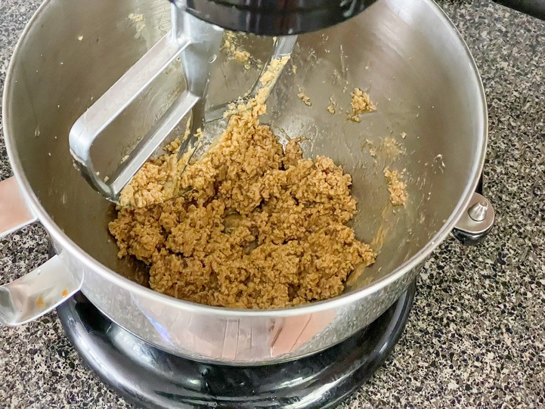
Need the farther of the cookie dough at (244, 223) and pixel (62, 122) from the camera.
The cookie dough at (244, 223)
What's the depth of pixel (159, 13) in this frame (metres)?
0.407 metres
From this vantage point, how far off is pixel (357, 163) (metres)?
0.449 metres
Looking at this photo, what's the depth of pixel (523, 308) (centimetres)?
40.6 centimetres
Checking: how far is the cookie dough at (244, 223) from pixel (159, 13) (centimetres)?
12.4 centimetres
